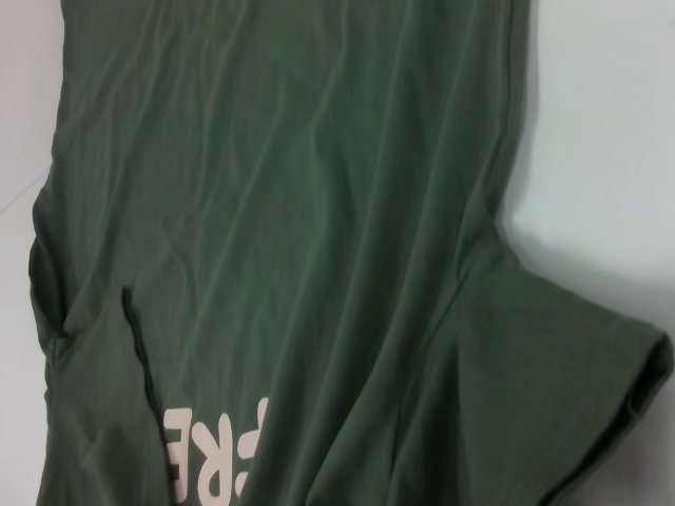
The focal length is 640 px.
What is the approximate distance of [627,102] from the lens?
0.224 meters

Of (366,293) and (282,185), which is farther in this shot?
(282,185)

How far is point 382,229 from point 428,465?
4.01 inches

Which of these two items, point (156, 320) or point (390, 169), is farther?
point (156, 320)

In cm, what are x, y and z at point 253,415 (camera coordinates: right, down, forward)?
(-4.7, 8.4, 33.5)

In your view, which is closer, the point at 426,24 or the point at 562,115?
the point at 562,115

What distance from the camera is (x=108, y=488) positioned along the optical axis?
40.2 centimetres

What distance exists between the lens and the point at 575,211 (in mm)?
230

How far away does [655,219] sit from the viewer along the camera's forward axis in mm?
209

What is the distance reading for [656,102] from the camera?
0.711 feet

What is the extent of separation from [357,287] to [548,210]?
0.092 m

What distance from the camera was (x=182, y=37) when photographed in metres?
0.485

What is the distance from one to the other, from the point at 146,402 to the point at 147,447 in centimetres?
2.9

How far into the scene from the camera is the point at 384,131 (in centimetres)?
29.9

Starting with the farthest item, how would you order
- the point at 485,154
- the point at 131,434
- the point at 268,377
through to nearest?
the point at 131,434
the point at 268,377
the point at 485,154

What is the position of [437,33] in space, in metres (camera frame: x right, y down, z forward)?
(0.042, -0.101, 0.290)

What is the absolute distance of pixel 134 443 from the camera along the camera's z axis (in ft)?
1.345

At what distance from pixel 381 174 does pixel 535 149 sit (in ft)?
0.243

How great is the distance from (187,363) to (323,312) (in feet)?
0.415

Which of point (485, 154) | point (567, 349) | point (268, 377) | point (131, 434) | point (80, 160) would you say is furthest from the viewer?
point (80, 160)

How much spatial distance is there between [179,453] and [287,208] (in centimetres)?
15.9

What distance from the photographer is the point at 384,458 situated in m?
0.257

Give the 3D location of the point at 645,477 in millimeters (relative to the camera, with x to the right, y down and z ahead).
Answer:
(91, 67, 195)
